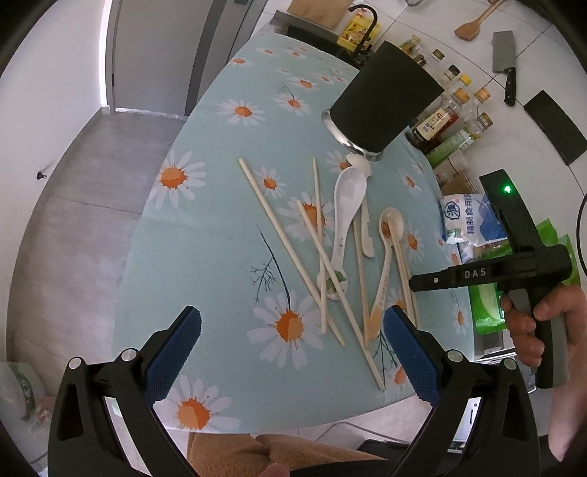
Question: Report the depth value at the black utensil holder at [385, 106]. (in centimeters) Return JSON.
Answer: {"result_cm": 23.9}

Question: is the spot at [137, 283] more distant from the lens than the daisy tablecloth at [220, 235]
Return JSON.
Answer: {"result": false}

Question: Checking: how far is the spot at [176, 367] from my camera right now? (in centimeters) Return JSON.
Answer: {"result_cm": 7.6}

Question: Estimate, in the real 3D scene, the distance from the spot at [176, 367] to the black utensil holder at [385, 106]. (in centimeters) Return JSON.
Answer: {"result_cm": 33.0}

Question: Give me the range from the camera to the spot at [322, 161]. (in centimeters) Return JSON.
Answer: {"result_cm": 26.2}

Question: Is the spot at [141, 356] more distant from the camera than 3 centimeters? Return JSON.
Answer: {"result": true}

